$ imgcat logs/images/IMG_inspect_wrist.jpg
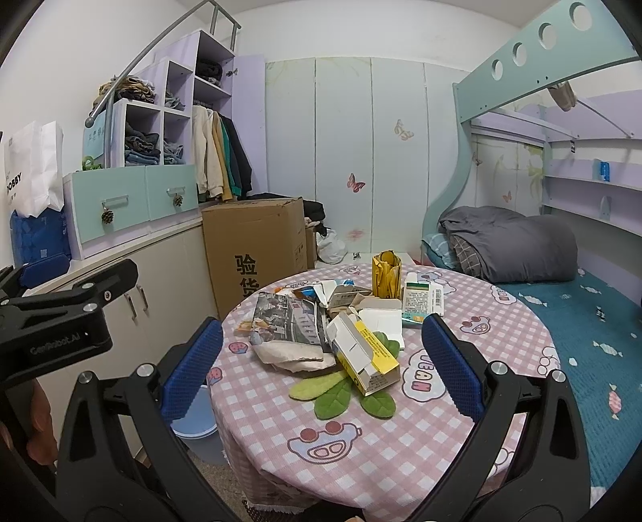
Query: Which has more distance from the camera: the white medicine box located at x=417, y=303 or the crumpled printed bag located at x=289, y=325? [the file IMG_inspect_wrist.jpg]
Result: the white medicine box
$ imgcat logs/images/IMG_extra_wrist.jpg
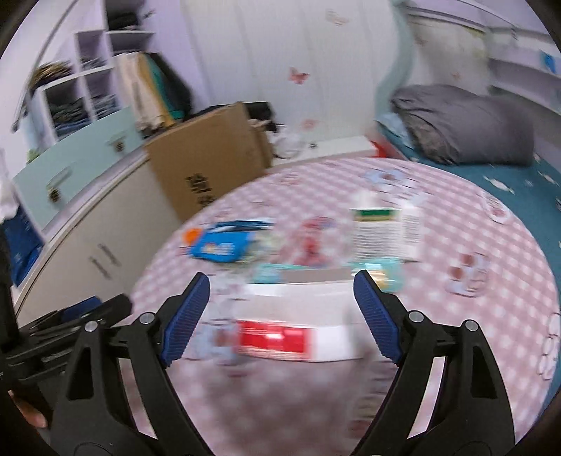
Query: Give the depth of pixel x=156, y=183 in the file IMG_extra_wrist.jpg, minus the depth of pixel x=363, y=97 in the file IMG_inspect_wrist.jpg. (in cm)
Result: -52.8 cm
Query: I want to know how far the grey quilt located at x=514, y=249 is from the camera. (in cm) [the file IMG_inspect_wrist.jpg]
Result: 97.0 cm
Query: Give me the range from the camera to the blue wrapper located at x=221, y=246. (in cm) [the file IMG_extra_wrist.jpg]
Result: 26.9 cm
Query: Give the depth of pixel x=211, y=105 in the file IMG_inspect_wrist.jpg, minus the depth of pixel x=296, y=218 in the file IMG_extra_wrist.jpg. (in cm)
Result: 119.2 cm
